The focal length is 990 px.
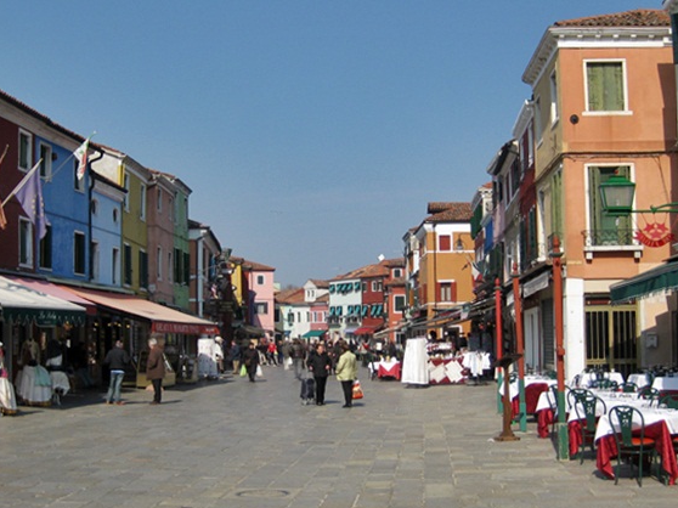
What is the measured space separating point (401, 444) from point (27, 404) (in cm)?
1168

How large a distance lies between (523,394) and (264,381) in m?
25.0

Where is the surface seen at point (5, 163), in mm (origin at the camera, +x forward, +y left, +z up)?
(27476, 9288, 2521)

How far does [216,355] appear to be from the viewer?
1614 inches

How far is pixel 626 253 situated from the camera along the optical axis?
1005 inches

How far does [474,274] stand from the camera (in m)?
65.4

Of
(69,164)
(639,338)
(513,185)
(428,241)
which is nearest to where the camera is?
(639,338)

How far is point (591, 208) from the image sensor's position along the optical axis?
25.8 meters

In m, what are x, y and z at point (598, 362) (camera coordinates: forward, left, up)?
(25.54, -6.67, -2.80)

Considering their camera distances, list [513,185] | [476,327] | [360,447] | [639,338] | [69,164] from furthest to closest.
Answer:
[476,327] > [513,185] > [69,164] > [639,338] > [360,447]

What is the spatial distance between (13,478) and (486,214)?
41774 millimetres

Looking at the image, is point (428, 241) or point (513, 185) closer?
point (513, 185)

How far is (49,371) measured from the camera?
2663cm

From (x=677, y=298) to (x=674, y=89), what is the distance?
20.8ft

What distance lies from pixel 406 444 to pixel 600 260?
39.9 feet

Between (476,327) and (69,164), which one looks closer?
(69,164)

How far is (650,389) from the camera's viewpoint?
43.6ft

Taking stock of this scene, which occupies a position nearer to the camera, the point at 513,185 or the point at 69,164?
the point at 69,164

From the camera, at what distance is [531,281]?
29726 millimetres

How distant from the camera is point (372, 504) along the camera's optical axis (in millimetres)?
9566

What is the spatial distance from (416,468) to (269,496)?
2745 mm

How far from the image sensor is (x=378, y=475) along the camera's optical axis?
1168 centimetres

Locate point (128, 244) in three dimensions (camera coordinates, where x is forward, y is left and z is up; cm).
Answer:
(4018, 857, 37)
